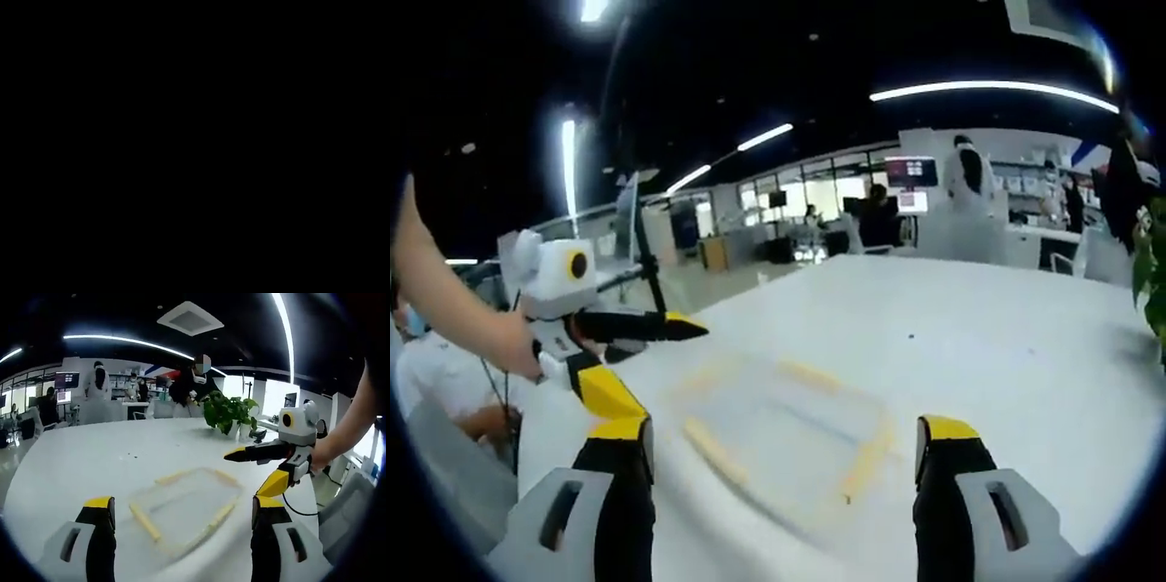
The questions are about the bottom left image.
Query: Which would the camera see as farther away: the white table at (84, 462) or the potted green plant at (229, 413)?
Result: potted green plant
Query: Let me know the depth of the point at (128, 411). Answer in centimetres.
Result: 270.8
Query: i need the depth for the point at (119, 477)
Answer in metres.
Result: 0.288
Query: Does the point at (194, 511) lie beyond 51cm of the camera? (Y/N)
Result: N.
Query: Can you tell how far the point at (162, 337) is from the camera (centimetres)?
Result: 285.8
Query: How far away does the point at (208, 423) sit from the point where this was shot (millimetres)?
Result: 851
